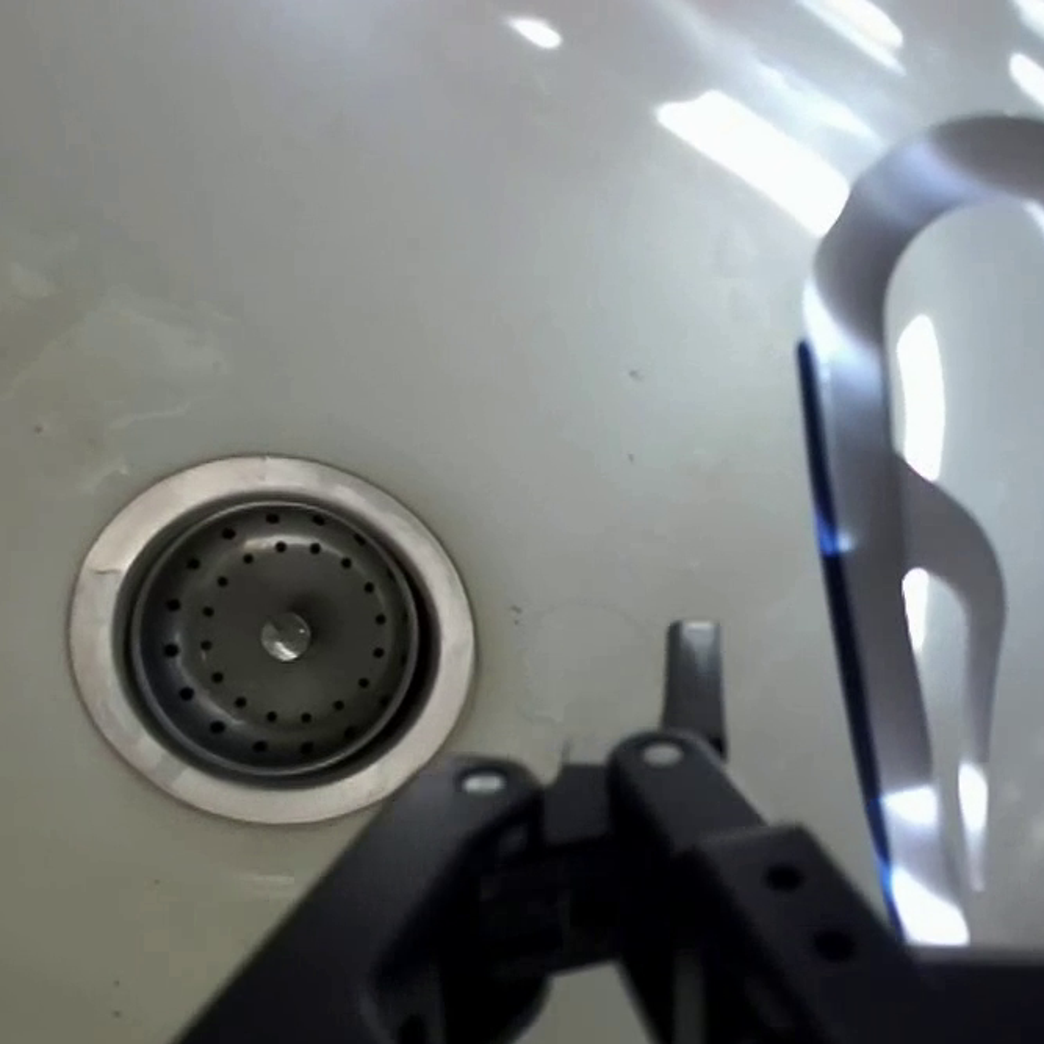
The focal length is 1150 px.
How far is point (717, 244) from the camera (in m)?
0.30
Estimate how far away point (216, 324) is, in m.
0.30
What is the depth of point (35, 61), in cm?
27.4
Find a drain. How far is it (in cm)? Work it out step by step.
Position in the image: (270, 600)
Endpoints: (71, 639), (471, 639)
Span in the image = 471 − 71 = 400 px
Actual span ≈ 11.0 cm
Depth = focal length × actual span ÷ span in the image = 1150 × 11.0 ÷ 400 = 31.6 cm
